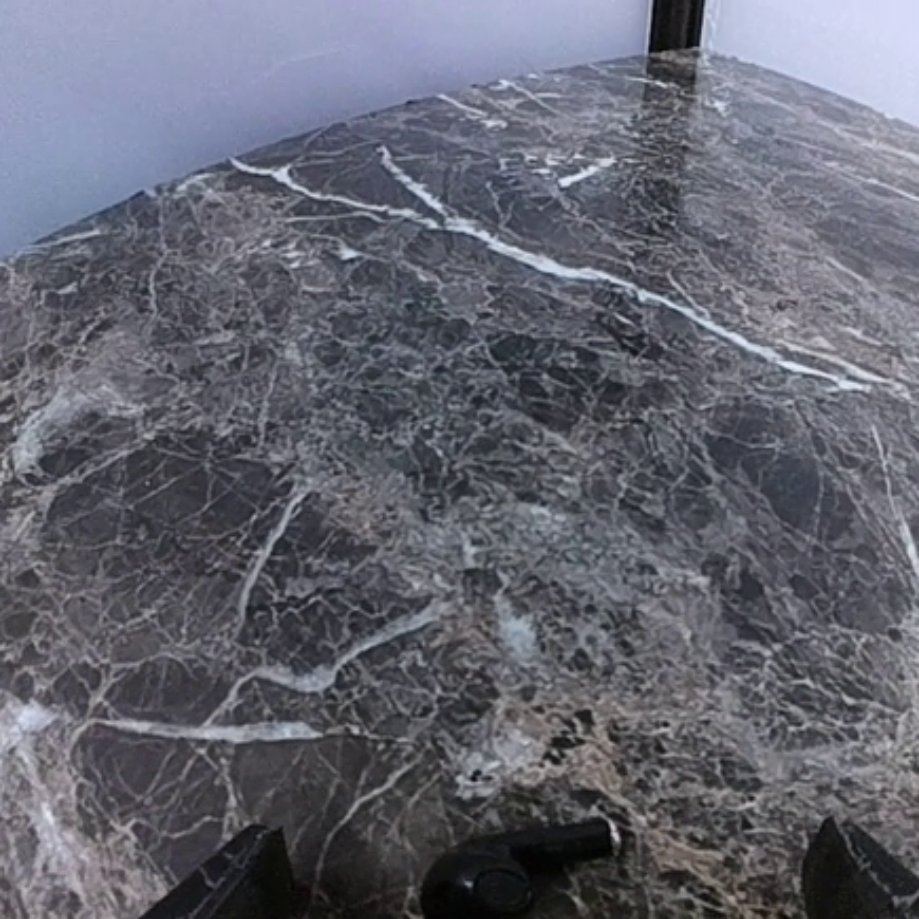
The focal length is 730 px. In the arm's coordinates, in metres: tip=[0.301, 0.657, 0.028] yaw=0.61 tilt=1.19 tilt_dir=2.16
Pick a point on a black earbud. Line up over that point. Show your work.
Black earbud: pixel (478, 884)
Where the gripper would land: (545, 885)
Offset right in the picture: about -0.011 m
Offset up in the picture: about -0.001 m
Picture right, in the arm's axes = (cos(yaw), sin(yaw)) = (cos(0.61), sin(0.61)) = (0.820, 0.573)
Picture up, in the arm's axes = (-sin(yaw), cos(yaw)) = (-0.573, 0.820)
Move = offset right * picture right + offset up * picture up = -0.011 * (0.820, 0.573) + (-0.001) * (-0.573, 0.820) = (-0.008, -0.007) m
Goal = tip + move = (0.301, 0.657) + (-0.008, -0.007) = (0.293, 0.650) m
Length of the move = sqrt((-0.008)^2 + (-0.007)^2) = 0.011 m
Lined up before the move (within 0.02 m)? 0.011 < 0.02, so yes
